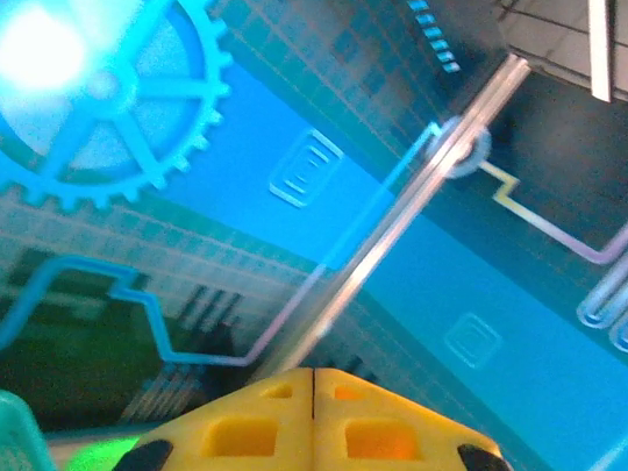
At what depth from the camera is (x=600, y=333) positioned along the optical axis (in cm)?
69.1

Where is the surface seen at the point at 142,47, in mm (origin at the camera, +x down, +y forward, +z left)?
(-189, 446, 172)

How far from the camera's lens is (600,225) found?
72.4 cm

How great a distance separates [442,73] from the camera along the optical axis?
76.7cm

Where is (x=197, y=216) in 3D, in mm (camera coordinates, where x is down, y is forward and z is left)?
(-26, 619, 160)

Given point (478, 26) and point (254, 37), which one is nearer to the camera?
point (254, 37)

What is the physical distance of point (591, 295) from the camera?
2.326 feet

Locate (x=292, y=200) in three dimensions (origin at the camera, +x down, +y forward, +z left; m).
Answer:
(-0.056, 0.721, 0.034)

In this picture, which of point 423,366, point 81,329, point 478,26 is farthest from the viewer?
point 423,366

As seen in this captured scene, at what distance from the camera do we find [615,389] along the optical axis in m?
0.667

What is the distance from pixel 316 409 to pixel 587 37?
4.143 m

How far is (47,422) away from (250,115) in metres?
0.542

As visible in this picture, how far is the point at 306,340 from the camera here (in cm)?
94.4

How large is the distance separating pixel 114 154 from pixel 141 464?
0.491 metres

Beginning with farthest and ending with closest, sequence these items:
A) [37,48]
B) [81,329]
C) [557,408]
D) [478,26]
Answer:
[478,26], [557,408], [81,329], [37,48]

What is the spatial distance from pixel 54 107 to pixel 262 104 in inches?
9.52

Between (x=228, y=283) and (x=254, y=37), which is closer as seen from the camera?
(x=254, y=37)

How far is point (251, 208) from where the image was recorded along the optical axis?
676 mm

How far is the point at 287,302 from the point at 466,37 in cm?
56.9

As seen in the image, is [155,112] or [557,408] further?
[557,408]

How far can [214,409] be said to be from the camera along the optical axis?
7.4 centimetres

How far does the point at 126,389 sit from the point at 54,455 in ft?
0.425

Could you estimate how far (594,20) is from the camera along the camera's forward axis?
2.296 metres
